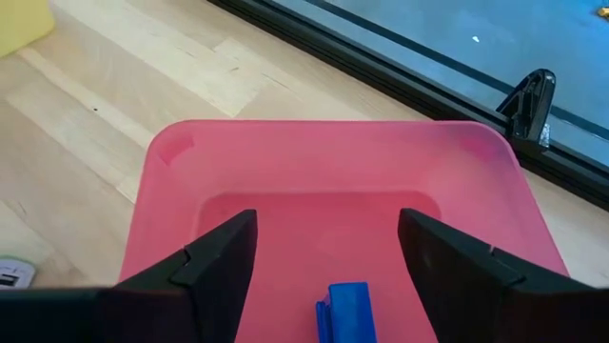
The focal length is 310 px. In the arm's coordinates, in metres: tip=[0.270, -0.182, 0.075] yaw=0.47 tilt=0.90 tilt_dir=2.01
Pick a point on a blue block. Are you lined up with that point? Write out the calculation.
Blue block: pixel (345, 322)
Going straight down, the gripper lands at: (314, 278)
Gap right in the image ~ 0.007 m
Gap up in the image ~ -0.030 m
Image right, in the arm's axes = (cos(yaw), sin(yaw)) = (cos(0.47), sin(0.47)) = (0.892, 0.453)
Image up, in the arm's axes = (-sin(yaw), cos(yaw)) = (-0.453, 0.892)
Move = gap right * image right + gap up * image up = 0.007 * (0.892, 0.453) + (-0.030) * (-0.453, 0.892) = (0.020, -0.024) m
New position = tip + move = (0.270, -0.182) + (0.020, -0.024) = (0.290, -0.206) m
Length of the move = sqrt(0.020**2 + (-0.024)**2) = 0.031 m
Lined up (within 0.02 m)? 0.031 >= 0.02, so no
